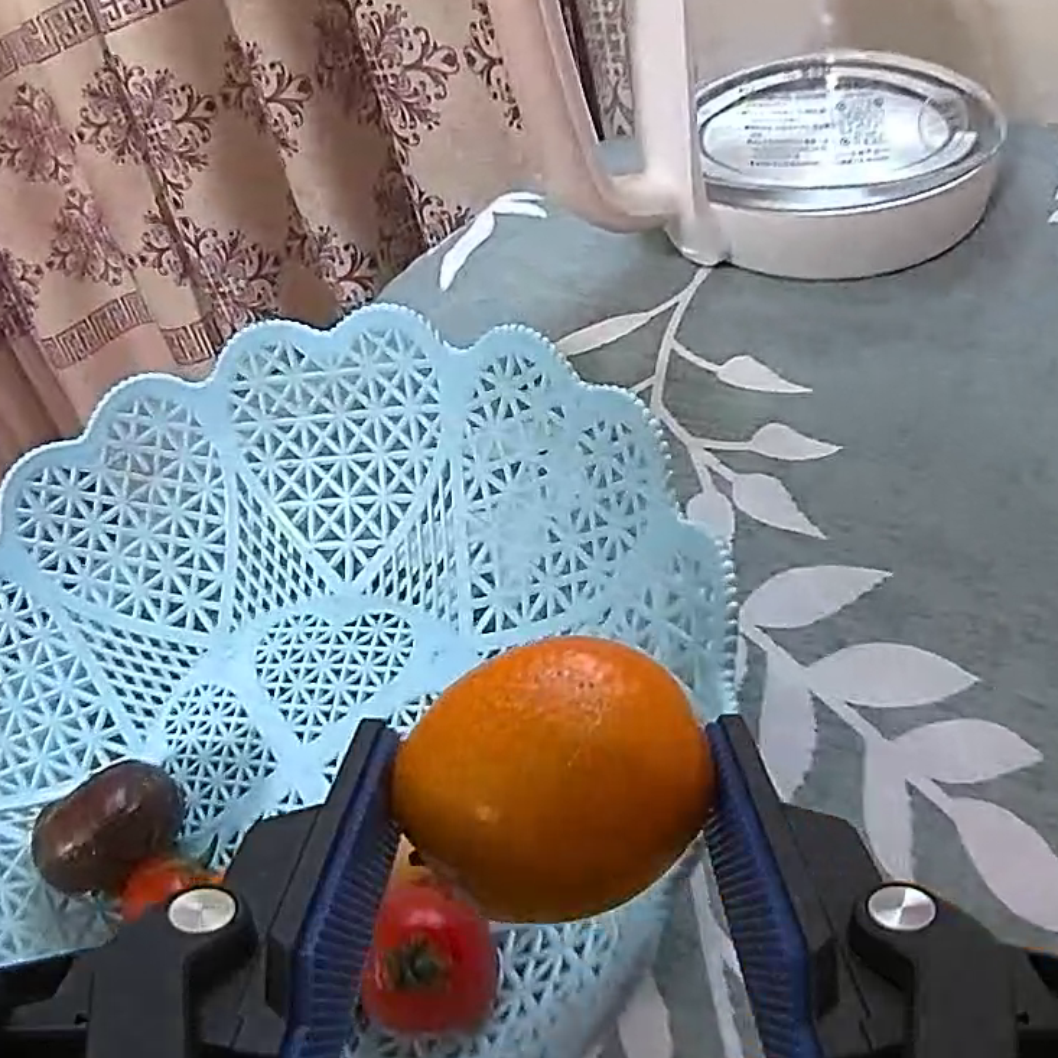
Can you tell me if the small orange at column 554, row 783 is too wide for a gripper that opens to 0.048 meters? no
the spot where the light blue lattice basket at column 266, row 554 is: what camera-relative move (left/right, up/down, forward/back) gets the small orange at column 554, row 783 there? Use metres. left by 0.082 meters / up by 0.019 meters / forward by 0.147 meters
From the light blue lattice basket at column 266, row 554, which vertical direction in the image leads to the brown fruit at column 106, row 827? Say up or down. down
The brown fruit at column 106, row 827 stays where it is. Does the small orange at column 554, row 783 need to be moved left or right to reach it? left
